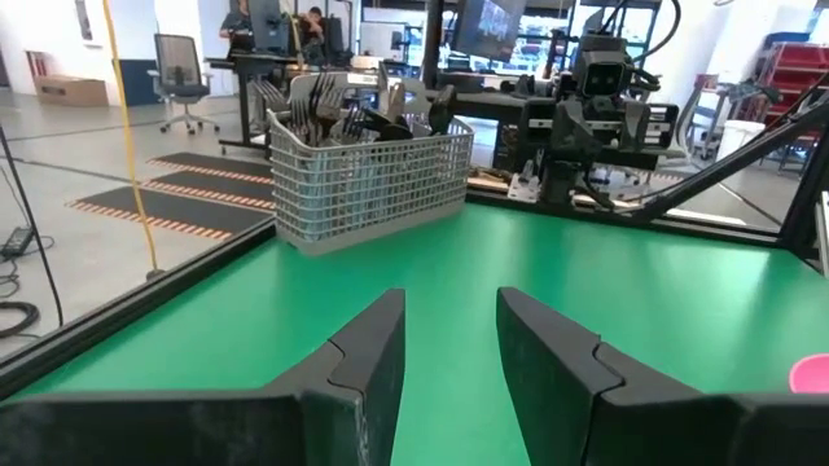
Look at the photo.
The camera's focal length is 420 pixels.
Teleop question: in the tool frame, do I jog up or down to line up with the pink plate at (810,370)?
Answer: down
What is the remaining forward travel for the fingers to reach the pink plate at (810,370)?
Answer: 7.1 inches
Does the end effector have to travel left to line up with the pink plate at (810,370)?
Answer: nope
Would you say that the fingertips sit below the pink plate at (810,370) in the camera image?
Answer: nope
